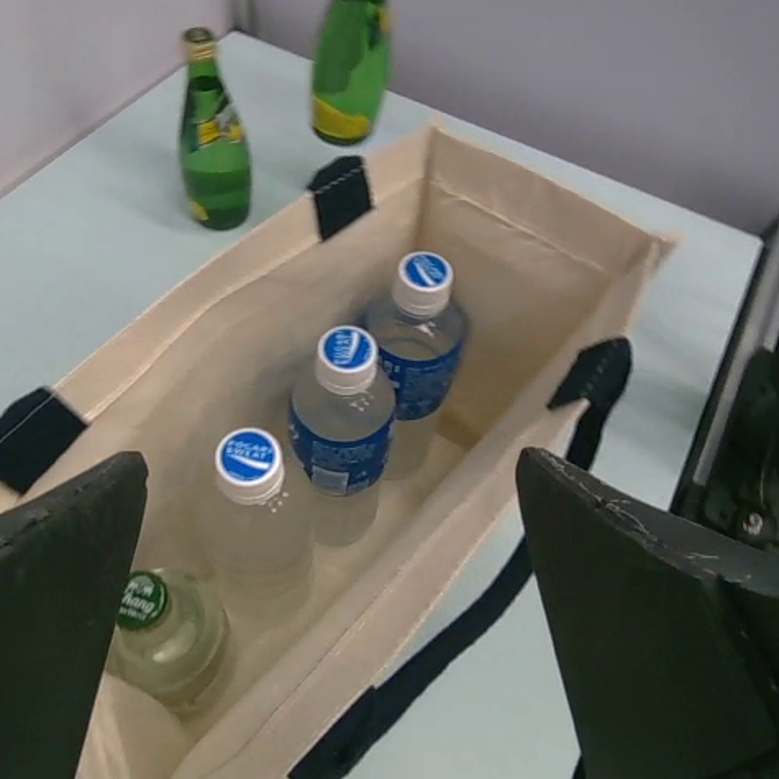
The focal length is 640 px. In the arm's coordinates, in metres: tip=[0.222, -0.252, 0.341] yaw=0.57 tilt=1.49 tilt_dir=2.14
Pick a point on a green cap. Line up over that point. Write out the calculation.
Green cap: pixel (143, 602)
Going straight down, the gripper lands at: (325, 614)
Offset right in the image ~ -0.082 m
Offset up in the image ~ 0.015 m
Image right, in the arm's axes = (cos(yaw), sin(yaw)) = (cos(0.57), sin(0.57)) = (0.842, 0.540)
Image up, in the arm's axes = (-sin(yaw), cos(yaw)) = (-0.540, 0.842)
Move = offset right * image right + offset up * image up = -0.082 * (0.842, 0.540) + 0.015 * (-0.540, 0.842) = (-0.077, -0.032) m
Target = tip + move = (0.222, -0.252) + (-0.077, -0.032) = (0.145, -0.284) m
Length of the move = sqrt((-0.077)**2 + (-0.032)**2) = 0.083 m
Lined up before the move (within 0.02 m)? 0.083 >= 0.02, so no
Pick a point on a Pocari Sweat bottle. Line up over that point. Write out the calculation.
Pocari Sweat bottle: pixel (417, 323)
Going straight down, the gripper lands at: (325, 614)
Offset right in the image ~ 0.052 m
Offset up in the image ~ 0.170 m
Image right, in the arm's axes = (cos(yaw), sin(yaw)) = (cos(0.57), sin(0.57)) = (0.842, 0.540)
Image up, in the arm's axes = (-sin(yaw), cos(yaw)) = (-0.540, 0.842)
Move = offset right * image right + offset up * image up = 0.052 * (0.842, 0.540) + 0.170 * (-0.540, 0.842) = (-0.048, 0.171) m
Target = tip + move = (0.222, -0.252) + (-0.048, 0.171) = (0.174, -0.081) m
Length of the move = sqrt((-0.048)**2 + 0.171**2) = 0.178 m
Lined up before the move (within 0.02 m)? 0.178 >= 0.02, so no
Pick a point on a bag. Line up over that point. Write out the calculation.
Bag: pixel (551, 269)
Going straight down, the gripper lands at: (325, 614)
Offset right in the image ~ 0.120 m
Offset up in the image ~ 0.176 m
Image right, in the arm's axes = (cos(yaw), sin(yaw)) = (cos(0.57), sin(0.57)) = (0.842, 0.540)
Image up, in the arm's axes = (-sin(yaw), cos(yaw)) = (-0.540, 0.842)
Move = offset right * image right + offset up * image up = 0.120 * (0.842, 0.540) + 0.176 * (-0.540, 0.842) = (0.006, 0.213) m
Target = tip + move = (0.222, -0.252) + (0.006, 0.213) = (0.228, -0.039) m
Length of the move = sqrt(0.006**2 + 0.213**2) = 0.213 m
Lined up before the move (within 0.02 m)? 0.213 >= 0.02, so no
